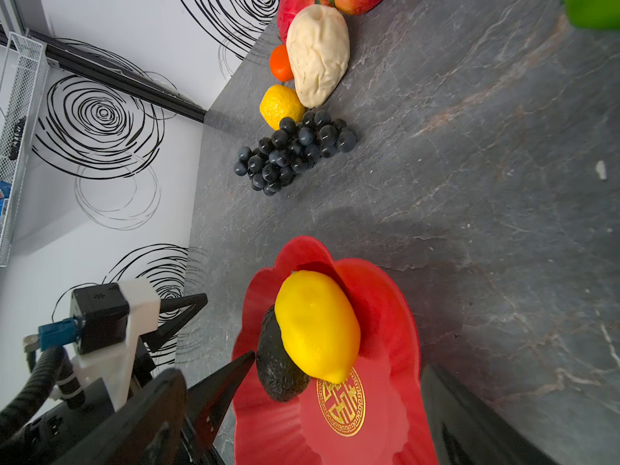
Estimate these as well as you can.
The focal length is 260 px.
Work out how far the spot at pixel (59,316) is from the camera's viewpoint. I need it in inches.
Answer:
23.5 inches
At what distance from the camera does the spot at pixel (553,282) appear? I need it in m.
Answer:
0.140 metres
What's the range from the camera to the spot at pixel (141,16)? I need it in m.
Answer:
0.559 metres
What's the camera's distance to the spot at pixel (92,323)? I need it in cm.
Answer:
15.6 centimetres
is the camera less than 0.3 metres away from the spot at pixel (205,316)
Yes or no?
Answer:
No
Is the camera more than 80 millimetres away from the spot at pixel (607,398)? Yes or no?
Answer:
Yes
